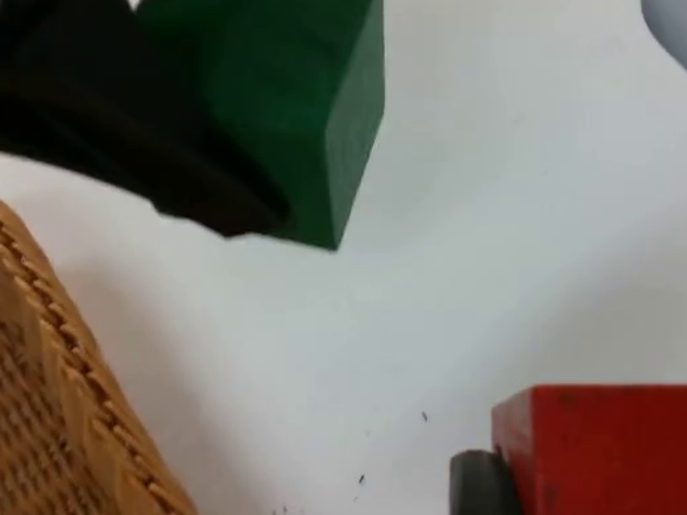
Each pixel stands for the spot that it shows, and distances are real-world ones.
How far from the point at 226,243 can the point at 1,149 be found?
0.25m

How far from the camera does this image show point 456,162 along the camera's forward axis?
1.371 ft

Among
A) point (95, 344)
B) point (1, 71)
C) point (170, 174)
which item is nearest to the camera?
point (1, 71)

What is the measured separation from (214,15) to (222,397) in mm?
232

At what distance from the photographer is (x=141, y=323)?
386 millimetres

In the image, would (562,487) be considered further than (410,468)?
No

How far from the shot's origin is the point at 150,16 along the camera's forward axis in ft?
0.57

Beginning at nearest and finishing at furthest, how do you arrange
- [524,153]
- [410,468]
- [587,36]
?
[410,468]
[524,153]
[587,36]

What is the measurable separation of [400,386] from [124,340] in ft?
0.43

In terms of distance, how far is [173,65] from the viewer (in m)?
0.17

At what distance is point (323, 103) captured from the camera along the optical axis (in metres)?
0.16

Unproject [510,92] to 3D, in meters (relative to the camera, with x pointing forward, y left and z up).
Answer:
(0.435, -0.090, 0.089)

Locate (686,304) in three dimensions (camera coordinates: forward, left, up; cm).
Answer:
(38.4, -16.5, -2.3)

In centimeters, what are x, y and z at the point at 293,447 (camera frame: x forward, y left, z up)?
(36.0, 2.3, -8.6)

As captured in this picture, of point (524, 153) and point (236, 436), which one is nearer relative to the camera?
point (236, 436)

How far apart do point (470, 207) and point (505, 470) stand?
1.013 ft

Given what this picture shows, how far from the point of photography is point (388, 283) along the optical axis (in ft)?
1.28

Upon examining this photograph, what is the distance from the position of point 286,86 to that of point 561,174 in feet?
0.92

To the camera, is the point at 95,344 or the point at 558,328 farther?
the point at 558,328

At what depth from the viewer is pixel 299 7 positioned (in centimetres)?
17.0

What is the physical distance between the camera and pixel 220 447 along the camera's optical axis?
361 mm

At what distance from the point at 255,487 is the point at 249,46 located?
238mm

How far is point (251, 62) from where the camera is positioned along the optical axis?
0.540ft
